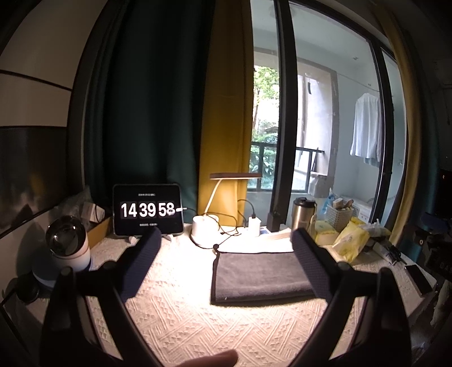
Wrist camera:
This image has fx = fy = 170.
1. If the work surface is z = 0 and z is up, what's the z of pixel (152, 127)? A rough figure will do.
37 centimeters.
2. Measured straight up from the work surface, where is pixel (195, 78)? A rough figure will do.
55 centimeters.
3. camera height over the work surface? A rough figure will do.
32 centimeters.
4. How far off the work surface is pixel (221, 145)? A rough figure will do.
32 centimeters.
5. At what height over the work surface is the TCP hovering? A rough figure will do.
26 centimeters.
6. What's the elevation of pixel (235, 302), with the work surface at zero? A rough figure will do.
0 centimeters.
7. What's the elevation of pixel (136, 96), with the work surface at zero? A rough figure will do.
49 centimeters.
